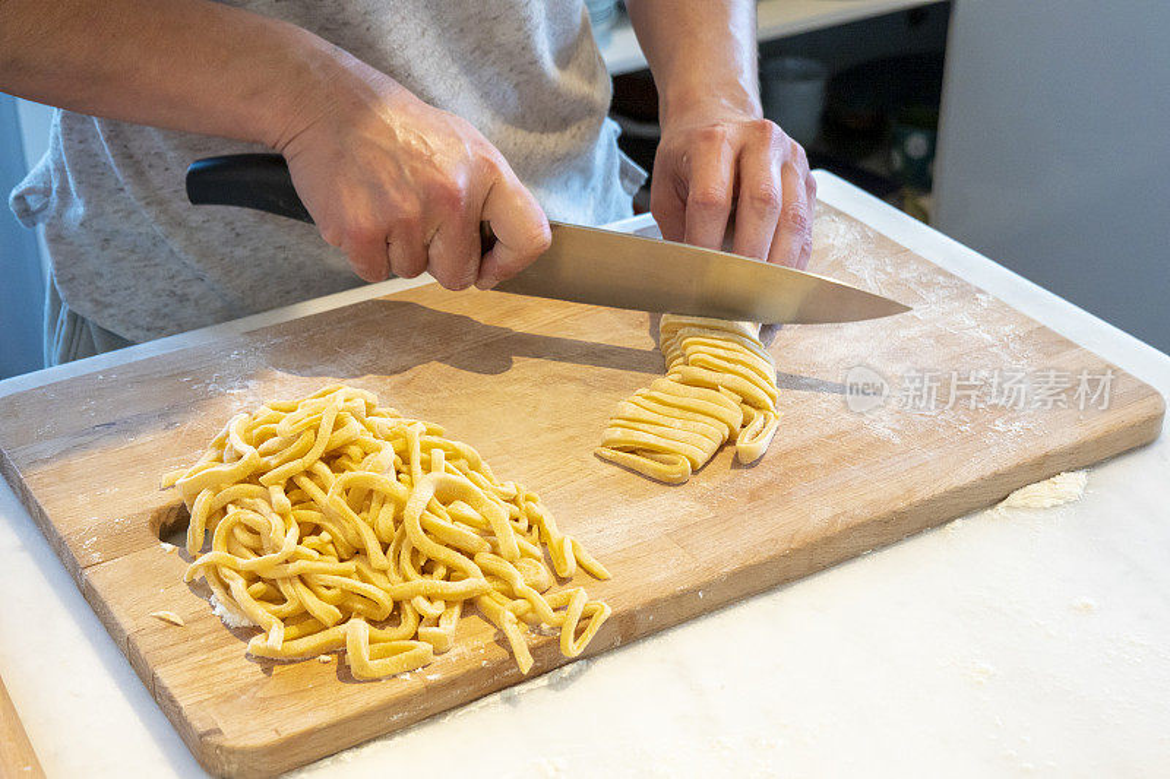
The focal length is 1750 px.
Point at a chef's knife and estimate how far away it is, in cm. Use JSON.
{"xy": [591, 259], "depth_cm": 80.0}
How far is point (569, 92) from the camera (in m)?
0.898
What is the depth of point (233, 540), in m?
0.676
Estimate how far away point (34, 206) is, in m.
0.865
